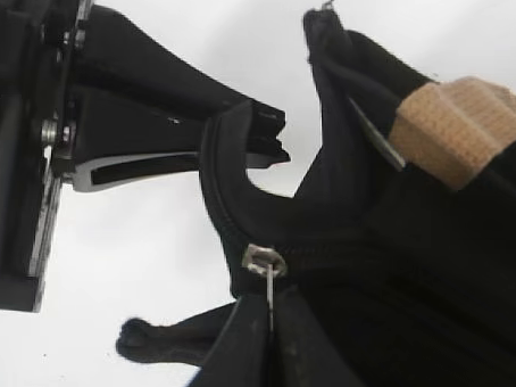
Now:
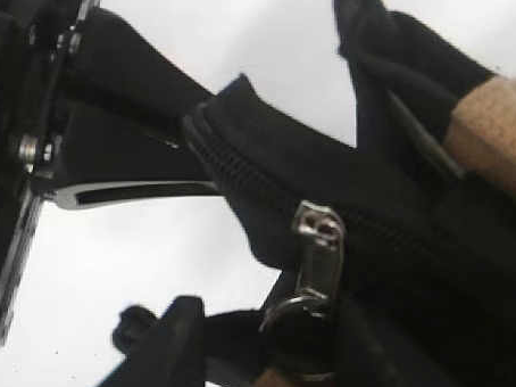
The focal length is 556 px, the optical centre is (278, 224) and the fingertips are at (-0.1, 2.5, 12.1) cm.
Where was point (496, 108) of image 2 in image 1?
[429, 107]
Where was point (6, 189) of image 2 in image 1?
[31, 170]
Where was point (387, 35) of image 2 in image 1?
[345, 49]
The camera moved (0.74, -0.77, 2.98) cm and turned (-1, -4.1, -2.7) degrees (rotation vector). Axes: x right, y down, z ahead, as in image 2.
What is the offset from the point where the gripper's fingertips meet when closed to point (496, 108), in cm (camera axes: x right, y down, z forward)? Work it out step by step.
Same point in image 1: (429, 107)
Lens distortion: small
With the camera's turn undone = (429, 107) rotated by (1, 4.1, 2.7) degrees = (479, 102)
Disparity in x = 479 - 496 = -17 px
Pixels from centre = 479 - 278 = 201 px
Depth = (focal length × move right - pixels from centre × move ahead) / disparity = (556 × 0.74 - 201 × 2.98) / (-17) = (411.44 - 598.98) / (-17) = -187.54 / (-17) = 11.0 cm
Right of the camera = (x - centre x) × depth / focal length = (496 - 278) × 11.0 / 556 = 4.3 cm
Down from the camera = (y - centre y) × depth / focal length = (108 - 224) × 11.0 / 556 = -2.3 cm
Offset = (right, down, depth) - fingertips = (4.3, -2.3, 11.0) - (-0.1, 2.5, 12.1) = (4.4, -4.8, -1.1) cm
Between the fingers? no
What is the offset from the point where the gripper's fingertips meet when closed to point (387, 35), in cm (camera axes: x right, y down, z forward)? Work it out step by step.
Same point in image 1: (345, 49)
Lens distortion: small
With the camera's turn undone = (345, 49) rotated by (1, 4.1, 2.7) degrees = (395, 40)
Disparity in x = 395 - 387 = 8 px, too small to triangulate
Estimated depth ≈ 12.8 cm
Right of the camera = (x - centre x) × depth / focal length = (387 - 278) × 12.8 / 556 = 2.5 cm
Down from the camera = (y - centre y) × depth / focal length = (35 - 224) × 12.8 / 556 = -4.4 cm
Offset = (right, down, depth) - fingertips = (2.5, -4.4, 12.8) - (-0.1, 2.5, 12.1) = (2.6, -6.9, 0.7) cm
Between the fingers? no
